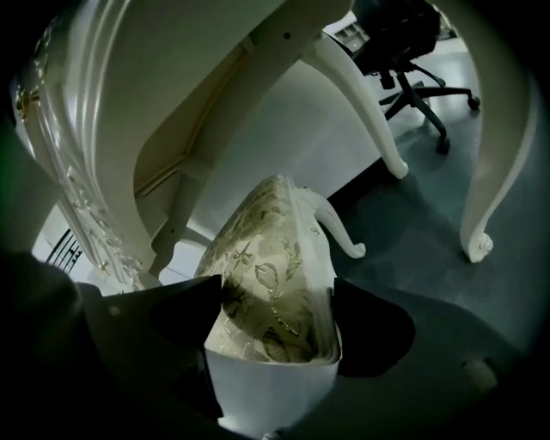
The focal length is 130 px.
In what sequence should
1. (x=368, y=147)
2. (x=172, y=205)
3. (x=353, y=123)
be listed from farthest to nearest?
(x=172, y=205) → (x=368, y=147) → (x=353, y=123)

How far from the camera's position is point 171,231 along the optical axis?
562 mm

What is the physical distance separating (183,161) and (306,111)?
0.396 meters

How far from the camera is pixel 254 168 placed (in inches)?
18.44

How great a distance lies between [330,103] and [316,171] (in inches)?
9.35

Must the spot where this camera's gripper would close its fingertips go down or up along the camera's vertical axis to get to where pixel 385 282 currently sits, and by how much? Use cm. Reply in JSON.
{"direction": "down", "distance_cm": 15.3}

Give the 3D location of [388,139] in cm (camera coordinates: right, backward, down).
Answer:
(32.9, -27.6, -22.3)

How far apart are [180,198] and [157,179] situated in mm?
208

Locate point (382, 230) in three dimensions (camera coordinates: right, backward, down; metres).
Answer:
(0.382, -0.390, 0.052)

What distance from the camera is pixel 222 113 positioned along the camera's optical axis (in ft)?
0.924

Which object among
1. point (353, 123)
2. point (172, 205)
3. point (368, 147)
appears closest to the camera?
point (353, 123)

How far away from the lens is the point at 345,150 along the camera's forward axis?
0.406 metres

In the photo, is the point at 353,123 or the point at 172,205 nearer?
the point at 353,123

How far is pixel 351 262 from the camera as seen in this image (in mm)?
436

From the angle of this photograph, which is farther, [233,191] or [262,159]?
[233,191]

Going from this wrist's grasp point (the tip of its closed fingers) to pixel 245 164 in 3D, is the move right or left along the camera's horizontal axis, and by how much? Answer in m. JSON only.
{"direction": "left", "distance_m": 0.106}

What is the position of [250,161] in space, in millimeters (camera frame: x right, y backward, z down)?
(-93, -449, -197)

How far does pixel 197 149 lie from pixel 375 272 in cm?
69.2

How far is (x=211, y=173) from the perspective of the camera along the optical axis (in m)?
0.473

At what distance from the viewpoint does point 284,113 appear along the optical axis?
343 millimetres

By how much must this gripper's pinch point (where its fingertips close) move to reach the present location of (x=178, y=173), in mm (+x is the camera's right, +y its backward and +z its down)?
(-298, -234, -187)

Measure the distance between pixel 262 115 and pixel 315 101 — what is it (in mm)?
170

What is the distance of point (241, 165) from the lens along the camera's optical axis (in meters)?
0.458

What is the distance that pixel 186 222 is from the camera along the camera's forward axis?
1.839 feet

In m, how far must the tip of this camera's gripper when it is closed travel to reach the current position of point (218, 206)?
0.562

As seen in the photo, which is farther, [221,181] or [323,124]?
[221,181]

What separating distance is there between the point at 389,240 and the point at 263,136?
55.0 cm
